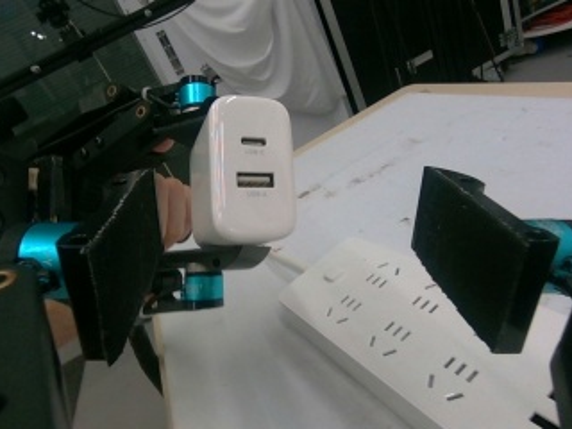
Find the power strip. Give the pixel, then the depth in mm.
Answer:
(404,336), 231 mm

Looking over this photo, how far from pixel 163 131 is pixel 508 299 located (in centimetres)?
13.5

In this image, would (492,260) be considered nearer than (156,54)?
Yes

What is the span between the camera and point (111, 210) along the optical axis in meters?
0.084

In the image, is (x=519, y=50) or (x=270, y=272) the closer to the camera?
(x=270, y=272)

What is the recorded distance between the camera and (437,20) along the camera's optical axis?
1339 millimetres

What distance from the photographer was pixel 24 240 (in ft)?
0.259

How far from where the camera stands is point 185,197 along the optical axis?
0.238 m

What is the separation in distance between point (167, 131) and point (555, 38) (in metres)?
3.178

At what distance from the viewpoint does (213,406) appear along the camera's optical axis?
11.03 inches

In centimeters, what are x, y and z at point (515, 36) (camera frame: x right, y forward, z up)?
(137.9, 243.5, 107.5)

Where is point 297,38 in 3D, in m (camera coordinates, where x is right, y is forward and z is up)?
(0.048, 1.707, 0.773)

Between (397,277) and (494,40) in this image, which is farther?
(494,40)

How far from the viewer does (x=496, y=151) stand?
418 millimetres

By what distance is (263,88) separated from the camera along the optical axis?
1.750m

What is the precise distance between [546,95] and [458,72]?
1.092 metres

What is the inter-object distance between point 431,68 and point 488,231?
151.2 cm

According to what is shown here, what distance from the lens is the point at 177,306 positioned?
6.11 inches
